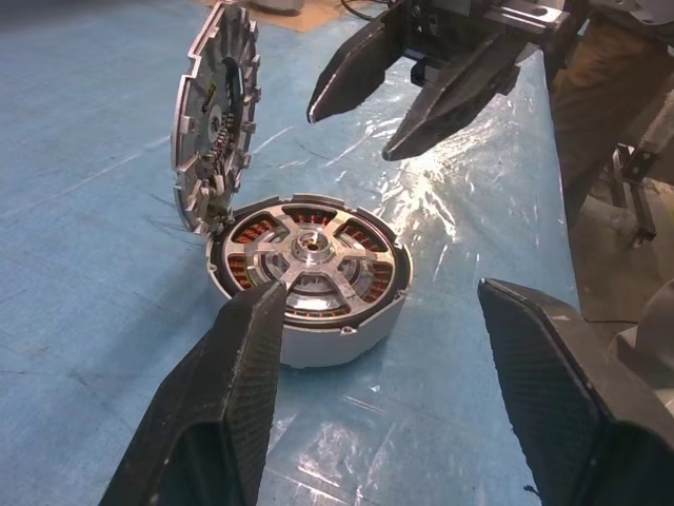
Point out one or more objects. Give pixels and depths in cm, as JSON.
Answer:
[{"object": "grey motor housing", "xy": [316, 338], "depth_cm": 16.1}, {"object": "spoked rotor", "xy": [312, 259], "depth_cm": 19.1}]

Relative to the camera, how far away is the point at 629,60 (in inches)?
39.43

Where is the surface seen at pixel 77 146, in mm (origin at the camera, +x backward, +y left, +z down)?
(-283, 180, -76)

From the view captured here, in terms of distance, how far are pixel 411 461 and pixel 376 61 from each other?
171 mm

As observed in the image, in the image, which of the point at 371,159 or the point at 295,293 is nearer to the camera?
the point at 295,293

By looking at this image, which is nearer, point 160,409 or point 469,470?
point 160,409

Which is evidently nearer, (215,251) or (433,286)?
(215,251)

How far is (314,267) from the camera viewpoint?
18.9 centimetres

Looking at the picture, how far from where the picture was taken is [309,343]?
163mm

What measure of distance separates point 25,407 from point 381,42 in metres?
0.21

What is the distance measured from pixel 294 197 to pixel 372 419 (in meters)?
0.12

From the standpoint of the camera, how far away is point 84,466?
138 millimetres

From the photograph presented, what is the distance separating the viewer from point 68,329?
0.579ft

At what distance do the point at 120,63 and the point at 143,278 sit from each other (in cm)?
30.5

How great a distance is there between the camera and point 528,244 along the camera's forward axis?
27.2 centimetres

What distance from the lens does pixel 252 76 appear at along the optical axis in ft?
0.64

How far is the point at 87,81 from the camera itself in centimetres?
36.2

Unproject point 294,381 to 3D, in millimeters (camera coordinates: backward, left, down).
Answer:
(-175, 18, 53)
